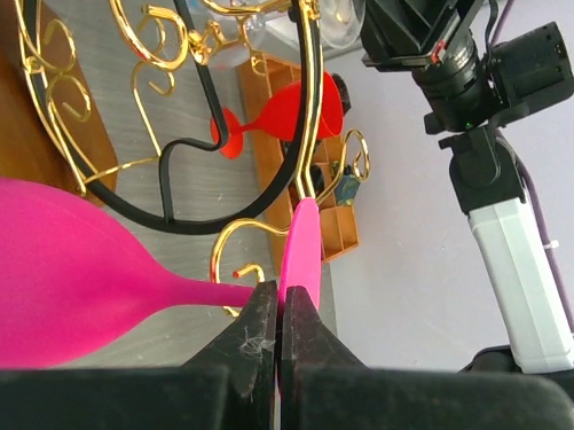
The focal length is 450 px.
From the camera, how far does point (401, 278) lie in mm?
895

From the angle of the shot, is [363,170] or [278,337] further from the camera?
[363,170]

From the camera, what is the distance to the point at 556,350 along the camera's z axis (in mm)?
440

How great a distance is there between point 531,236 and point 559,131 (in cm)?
43.2

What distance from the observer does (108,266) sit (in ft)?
0.528

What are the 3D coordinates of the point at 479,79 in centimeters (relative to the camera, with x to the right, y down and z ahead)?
(17.6, -12.3, 41.7)

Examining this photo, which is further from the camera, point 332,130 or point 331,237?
point 331,237

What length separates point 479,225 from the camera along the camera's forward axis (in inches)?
17.62

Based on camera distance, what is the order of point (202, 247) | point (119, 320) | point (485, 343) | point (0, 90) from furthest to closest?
1. point (485, 343)
2. point (202, 247)
3. point (0, 90)
4. point (119, 320)

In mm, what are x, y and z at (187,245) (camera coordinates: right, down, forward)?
(-124, 39, 559)

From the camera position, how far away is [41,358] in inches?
6.03

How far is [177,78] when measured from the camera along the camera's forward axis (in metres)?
0.589

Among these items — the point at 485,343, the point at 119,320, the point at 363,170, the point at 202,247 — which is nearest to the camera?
the point at 119,320

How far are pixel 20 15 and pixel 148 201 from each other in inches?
8.40

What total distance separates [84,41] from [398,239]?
64.9 centimetres

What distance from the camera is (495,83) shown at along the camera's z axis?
419mm

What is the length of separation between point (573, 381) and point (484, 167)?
0.741 feet

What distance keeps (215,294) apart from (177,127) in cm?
45.0

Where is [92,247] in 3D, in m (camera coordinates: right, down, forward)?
(-0.071, 0.012, 0.162)

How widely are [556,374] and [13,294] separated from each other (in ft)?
1.581

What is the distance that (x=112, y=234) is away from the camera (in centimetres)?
17.0

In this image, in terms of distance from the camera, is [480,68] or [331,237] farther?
[331,237]

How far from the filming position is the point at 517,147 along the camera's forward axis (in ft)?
2.608
